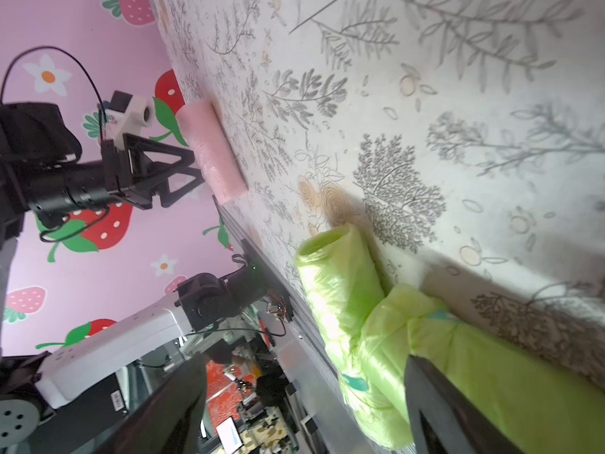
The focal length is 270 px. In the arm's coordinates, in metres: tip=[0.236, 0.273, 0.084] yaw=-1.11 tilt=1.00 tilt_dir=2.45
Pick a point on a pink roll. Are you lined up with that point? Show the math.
Pink roll: at (196, 118)
Where the gripper would land if it went straight down: (450, 260)
Offset right in the image: about -0.341 m
Offset up in the image: about -0.070 m, ignoring height (the point only appears above the landing spot because of the viewpoint)
Image right, in the arm's axes = (cos(yaw), sin(yaw)) = (cos(-1.11), sin(-1.11)) = (0.445, -0.896)
Image up, in the arm's axes = (-sin(yaw), cos(yaw)) = (0.896, 0.445)
Move = offset right * image right + offset up * image up = -0.341 * (0.445, -0.896) + (-0.070) * (0.896, 0.445) = (-0.214, 0.274) m
Goal = tip + move = (0.236, 0.273) + (-0.214, 0.274) = (0.022, 0.547) m
Length of the move = sqrt((-0.214)^2 + 0.274^2) = 0.348 m
Lined up (within 0.02 m)? 0.348 >= 0.02, so no
